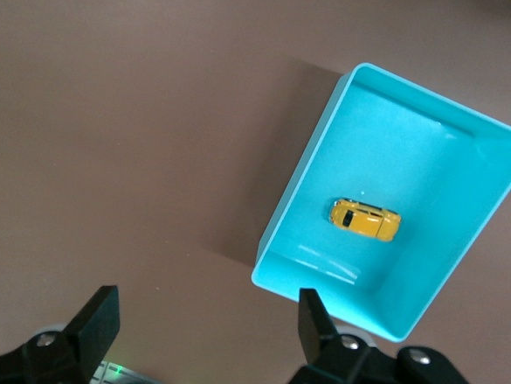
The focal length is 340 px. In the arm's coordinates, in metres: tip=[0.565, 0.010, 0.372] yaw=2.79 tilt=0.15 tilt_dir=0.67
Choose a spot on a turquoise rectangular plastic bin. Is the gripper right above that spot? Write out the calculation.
Turquoise rectangular plastic bin: pixel (395, 147)
Spot straight below the gripper: (242, 156)
Gap right in the image ~ 0.231 m
Gap up in the image ~ 0.015 m
Image right, in the arm's axes = (cos(yaw), sin(yaw)) = (cos(2.79), sin(2.79)) = (-0.939, 0.344)
Image up, in the arm's axes = (-sin(yaw), cos(yaw)) = (-0.344, -0.939)
Move = gap right * image right + gap up * image up = 0.231 * (-0.939, 0.344) + 0.015 * (-0.344, -0.939) = (-0.222, 0.065) m
Target = tip + move = (0.565, 0.010) + (-0.222, 0.065) = (0.343, 0.075) m
Distance to move = sqrt((-0.222)**2 + 0.065**2) = 0.231 m
Lined up (within 0.02 m)? 0.231 >= 0.02, so no
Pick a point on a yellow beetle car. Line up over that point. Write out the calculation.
Yellow beetle car: pixel (356, 217)
Spot straight below the gripper: (242, 156)
Gap right in the image ~ 0.171 m
Gap up in the image ~ -0.084 m
Image right, in the arm's axes = (cos(yaw), sin(yaw)) = (cos(2.79), sin(2.79)) = (-0.939, 0.344)
Image up, in the arm's axes = (-sin(yaw), cos(yaw)) = (-0.344, -0.939)
Move = gap right * image right + gap up * image up = 0.171 * (-0.939, 0.344) + (-0.084) * (-0.344, -0.939) = (-0.132, 0.138) m
Target = tip + move = (0.565, 0.010) + (-0.132, 0.138) = (0.433, 0.148) m
Distance to move = sqrt((-0.132)**2 + 0.138**2) = 0.191 m
Lined up to begin with (within 0.02 m)? 0.191 >= 0.02, so no
